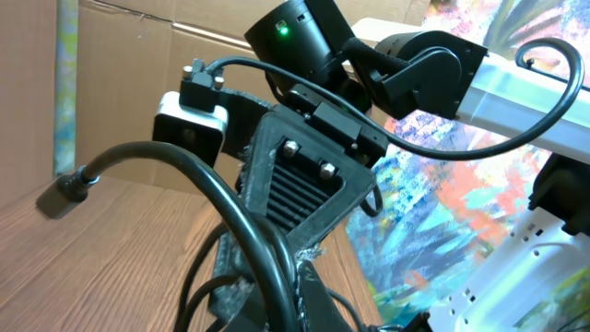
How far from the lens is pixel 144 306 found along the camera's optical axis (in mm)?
489

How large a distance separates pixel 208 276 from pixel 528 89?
0.571 meters

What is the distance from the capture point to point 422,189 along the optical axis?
0.932 m

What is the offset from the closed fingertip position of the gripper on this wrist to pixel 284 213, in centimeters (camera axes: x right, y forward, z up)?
(-0.4, 3.2, 1.4)

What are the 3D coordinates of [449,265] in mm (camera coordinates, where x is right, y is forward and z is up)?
(538, 1042, -346)

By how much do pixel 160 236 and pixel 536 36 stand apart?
1071mm

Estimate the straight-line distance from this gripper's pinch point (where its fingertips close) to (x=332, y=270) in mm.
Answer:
656

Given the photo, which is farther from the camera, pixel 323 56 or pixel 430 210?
pixel 430 210

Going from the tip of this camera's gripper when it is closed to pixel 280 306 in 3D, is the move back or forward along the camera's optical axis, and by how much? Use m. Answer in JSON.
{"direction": "back", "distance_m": 0.028}

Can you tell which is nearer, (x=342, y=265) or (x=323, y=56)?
(x=323, y=56)

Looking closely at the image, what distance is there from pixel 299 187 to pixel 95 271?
1.825 ft

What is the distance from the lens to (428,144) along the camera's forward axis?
0.879 metres

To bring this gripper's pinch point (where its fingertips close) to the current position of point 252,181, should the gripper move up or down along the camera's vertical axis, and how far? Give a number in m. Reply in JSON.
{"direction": "up", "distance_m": 0.027}

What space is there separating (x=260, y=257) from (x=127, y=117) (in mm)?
836

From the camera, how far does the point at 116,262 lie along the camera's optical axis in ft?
1.832

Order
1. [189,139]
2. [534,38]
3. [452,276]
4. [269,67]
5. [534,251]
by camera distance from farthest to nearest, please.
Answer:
1. [452,276]
2. [534,38]
3. [534,251]
4. [269,67]
5. [189,139]

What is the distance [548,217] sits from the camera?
0.312 m

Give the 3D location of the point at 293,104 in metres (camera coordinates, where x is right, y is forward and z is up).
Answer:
(-0.001, 0.164, 0.034)

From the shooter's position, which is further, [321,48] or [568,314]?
[568,314]

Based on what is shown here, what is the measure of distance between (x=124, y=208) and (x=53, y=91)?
31.1 cm

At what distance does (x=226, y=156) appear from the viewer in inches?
32.54

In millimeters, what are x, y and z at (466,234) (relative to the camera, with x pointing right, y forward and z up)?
(576, 1003, -230)

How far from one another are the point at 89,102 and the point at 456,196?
3.564 feet

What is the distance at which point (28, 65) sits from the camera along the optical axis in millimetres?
590

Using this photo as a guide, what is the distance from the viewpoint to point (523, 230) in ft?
1.084

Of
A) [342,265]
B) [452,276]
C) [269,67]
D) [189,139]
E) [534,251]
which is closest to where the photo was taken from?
[189,139]

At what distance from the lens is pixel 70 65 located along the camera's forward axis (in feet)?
2.336
